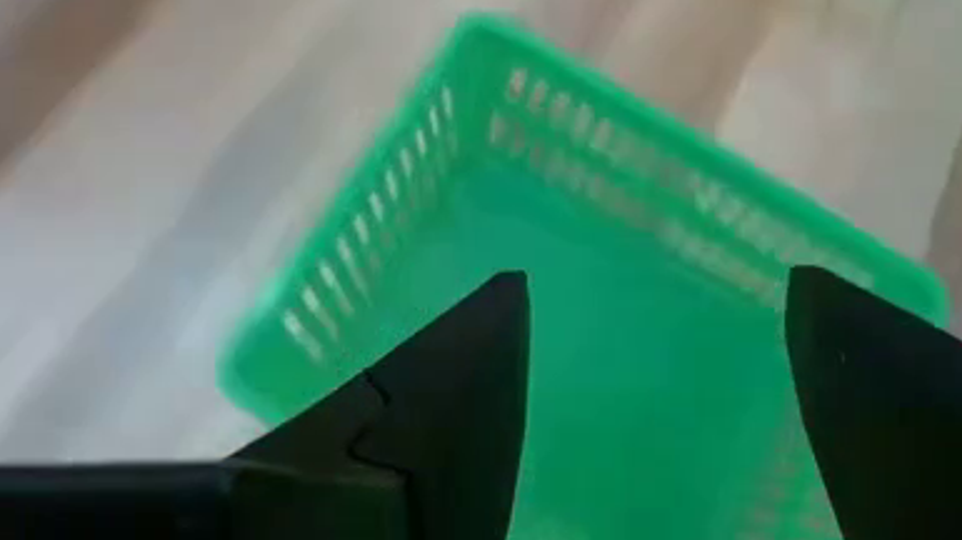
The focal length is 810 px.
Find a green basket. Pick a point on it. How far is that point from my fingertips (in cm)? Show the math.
Where the fingertips would meet: pixel (657, 307), depth ≈ 11.0 cm
Green basket: pixel (533, 173), depth ≈ 25.7 cm
Ahead = object depth - fingertip depth = 25.7 - 11.0 = 14.7 cm
Right of the fingertips ≈ -2.6 cm
Down from the fingertips ≈ -1.6 cm
Distance = √(ahead² + right² + down²) = √(14.7² + (-2.6)² + (-1.6)²) = 15.0 cm
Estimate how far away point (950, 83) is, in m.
0.324
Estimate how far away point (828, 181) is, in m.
0.293
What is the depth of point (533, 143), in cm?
24.6
